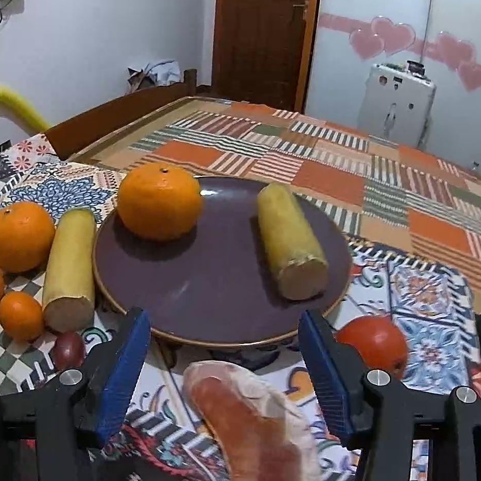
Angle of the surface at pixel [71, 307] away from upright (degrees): 3°
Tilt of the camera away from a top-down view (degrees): 53°
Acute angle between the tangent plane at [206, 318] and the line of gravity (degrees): 70°
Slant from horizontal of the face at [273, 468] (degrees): 25°
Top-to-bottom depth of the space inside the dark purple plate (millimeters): 17 millimeters
